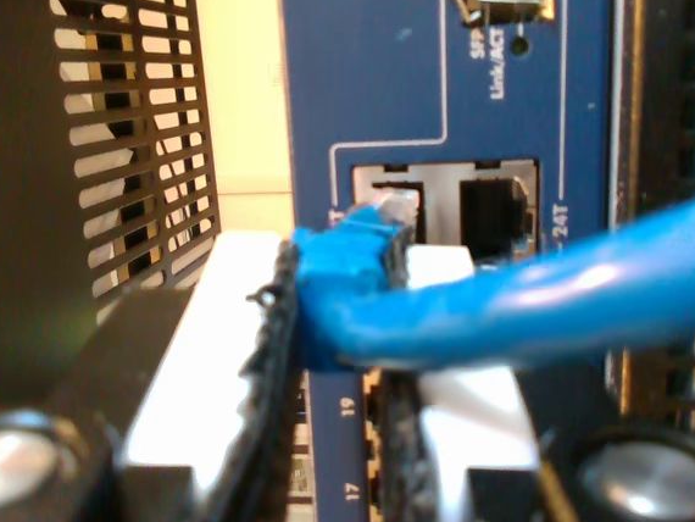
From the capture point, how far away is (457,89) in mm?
98

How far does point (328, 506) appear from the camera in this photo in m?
0.12

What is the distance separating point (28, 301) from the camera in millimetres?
298

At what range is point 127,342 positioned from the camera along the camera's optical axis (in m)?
0.08

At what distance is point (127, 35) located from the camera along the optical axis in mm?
380

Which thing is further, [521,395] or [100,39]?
[100,39]

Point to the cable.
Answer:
[550, 292]

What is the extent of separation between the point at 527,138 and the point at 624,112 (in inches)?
0.51

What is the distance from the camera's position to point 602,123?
0.10 meters

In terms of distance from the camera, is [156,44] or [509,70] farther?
[156,44]

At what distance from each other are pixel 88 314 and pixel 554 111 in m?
0.28

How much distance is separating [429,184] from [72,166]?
0.26 m

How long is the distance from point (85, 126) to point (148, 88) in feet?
0.24

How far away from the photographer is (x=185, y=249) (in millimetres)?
455

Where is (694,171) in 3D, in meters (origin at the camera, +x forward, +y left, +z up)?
(0.088, -0.041, 0.011)

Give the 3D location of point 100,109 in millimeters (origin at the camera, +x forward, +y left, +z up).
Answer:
(351, 115, 71)

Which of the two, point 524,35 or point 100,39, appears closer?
point 524,35

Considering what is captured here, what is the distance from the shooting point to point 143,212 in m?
0.40
